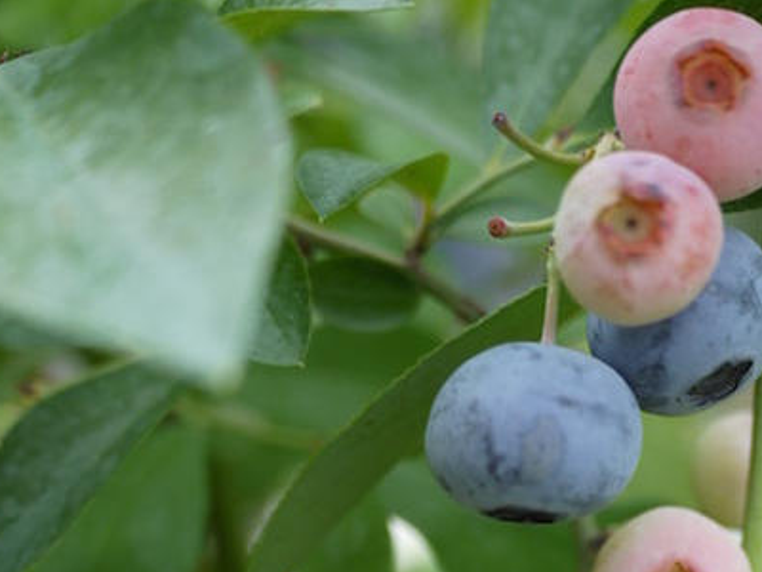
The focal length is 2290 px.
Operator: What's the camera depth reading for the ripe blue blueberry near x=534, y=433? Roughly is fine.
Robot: Looks like 15 cm.
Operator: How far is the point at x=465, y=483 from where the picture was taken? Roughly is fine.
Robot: Around 16 cm.
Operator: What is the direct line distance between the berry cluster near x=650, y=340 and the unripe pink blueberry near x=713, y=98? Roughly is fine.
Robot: Somewhere around 2 cm.
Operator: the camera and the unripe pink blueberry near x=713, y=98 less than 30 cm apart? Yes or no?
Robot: yes
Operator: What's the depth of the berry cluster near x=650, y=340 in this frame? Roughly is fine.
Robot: Around 16 cm.
